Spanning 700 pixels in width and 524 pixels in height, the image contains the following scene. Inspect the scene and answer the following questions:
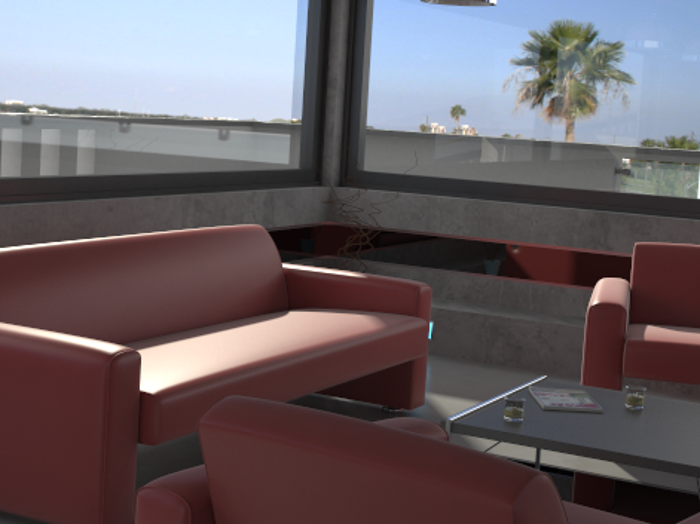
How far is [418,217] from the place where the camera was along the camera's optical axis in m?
8.68

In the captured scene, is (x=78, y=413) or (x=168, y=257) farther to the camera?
(x=168, y=257)

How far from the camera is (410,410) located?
22.1 feet

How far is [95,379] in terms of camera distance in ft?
14.4

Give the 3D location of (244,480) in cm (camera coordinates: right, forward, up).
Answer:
(-22, 282, -46)

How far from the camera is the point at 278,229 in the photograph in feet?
27.6

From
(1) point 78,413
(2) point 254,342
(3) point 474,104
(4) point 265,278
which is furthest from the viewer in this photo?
(3) point 474,104

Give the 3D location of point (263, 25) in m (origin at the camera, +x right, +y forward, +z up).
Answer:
(-0.54, 8.26, 1.49)

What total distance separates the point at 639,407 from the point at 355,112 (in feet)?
14.1

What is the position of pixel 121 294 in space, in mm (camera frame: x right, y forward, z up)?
(-975, 5605, -138)

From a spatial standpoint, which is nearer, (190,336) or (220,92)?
(190,336)

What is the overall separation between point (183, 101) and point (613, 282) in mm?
2642

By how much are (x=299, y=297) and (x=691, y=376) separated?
1986mm

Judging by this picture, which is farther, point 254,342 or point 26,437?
point 254,342

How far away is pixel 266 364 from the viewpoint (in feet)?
16.9

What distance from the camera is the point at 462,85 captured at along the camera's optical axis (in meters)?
8.66

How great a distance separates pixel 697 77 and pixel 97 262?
13.5 ft

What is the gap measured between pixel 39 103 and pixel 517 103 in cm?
331

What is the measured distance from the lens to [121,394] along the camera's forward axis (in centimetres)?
442

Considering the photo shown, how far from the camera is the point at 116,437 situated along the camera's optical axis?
4.42 meters

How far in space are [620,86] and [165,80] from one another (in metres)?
2.83

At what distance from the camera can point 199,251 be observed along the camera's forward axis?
6.21 m

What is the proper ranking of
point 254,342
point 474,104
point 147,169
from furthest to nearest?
point 474,104 → point 147,169 → point 254,342
